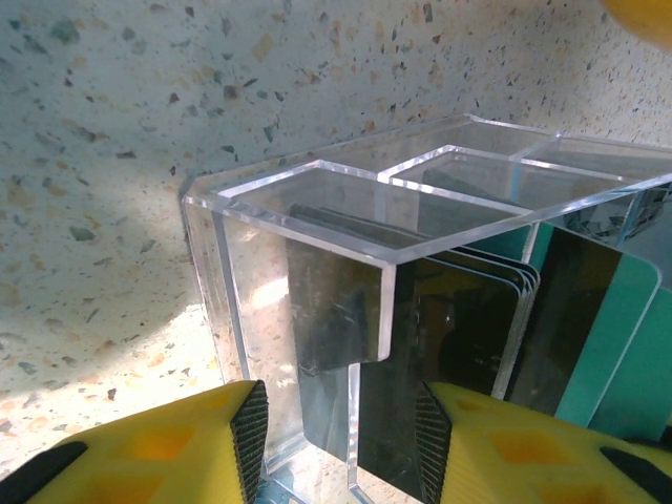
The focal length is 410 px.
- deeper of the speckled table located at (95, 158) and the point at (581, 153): The point at (581, 153).
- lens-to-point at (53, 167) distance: 2.8 inches.
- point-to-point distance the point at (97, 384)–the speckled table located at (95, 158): 2.1 inches.
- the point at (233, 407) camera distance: 2.9 inches.
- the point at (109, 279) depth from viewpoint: 3.4 inches.
